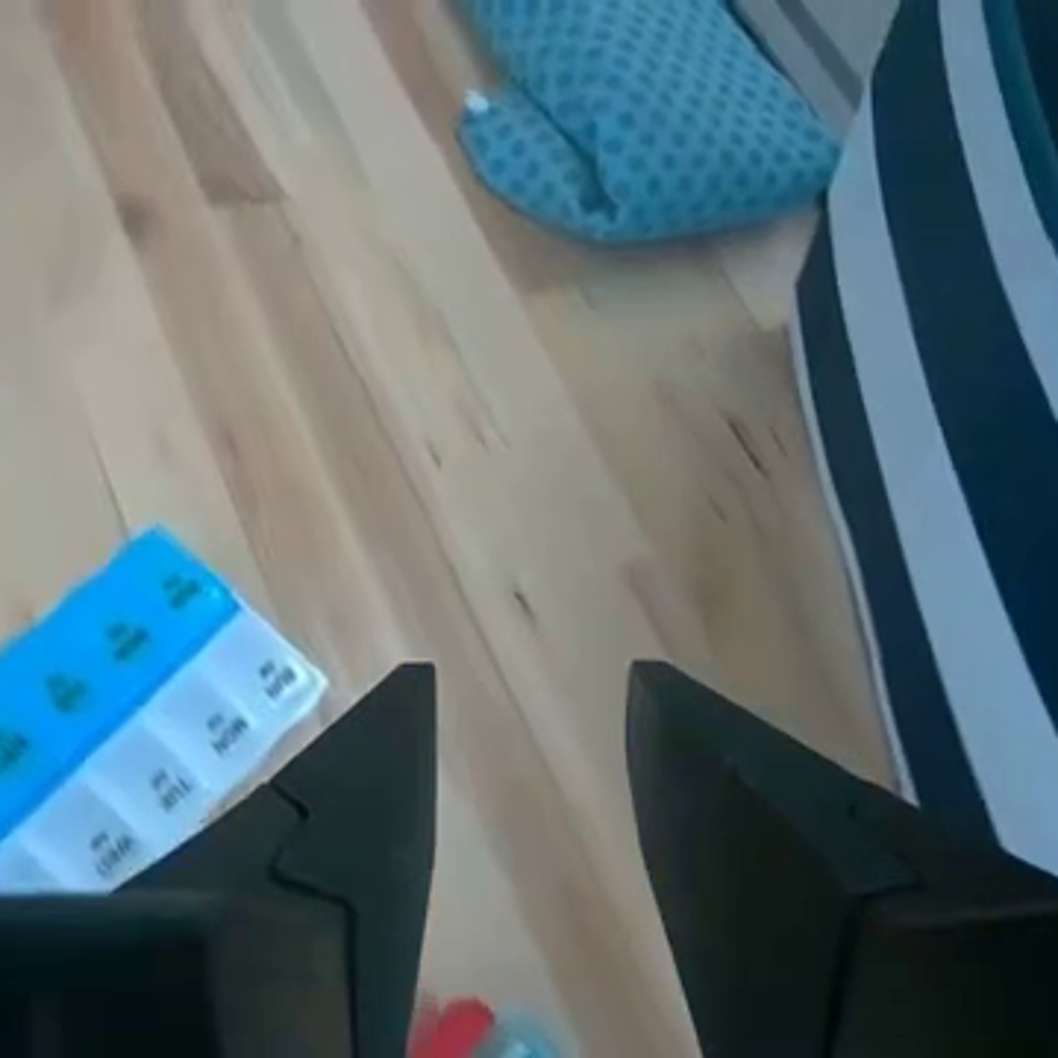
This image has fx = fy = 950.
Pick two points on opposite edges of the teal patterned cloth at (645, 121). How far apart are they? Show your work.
True size ≈ 20.1 cm
Edges: (462, 121), (818, 121)
Size in the image = 818 - 462 = 356 px
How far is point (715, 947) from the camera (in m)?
0.079
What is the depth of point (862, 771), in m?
0.433
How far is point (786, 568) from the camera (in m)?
0.467
